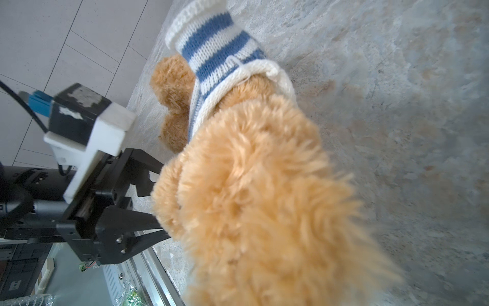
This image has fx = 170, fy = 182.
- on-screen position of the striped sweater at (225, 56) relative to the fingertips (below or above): above
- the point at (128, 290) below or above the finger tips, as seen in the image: below
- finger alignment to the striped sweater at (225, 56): left: 0.5cm and up: 9.6cm
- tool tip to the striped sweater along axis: 6.4cm
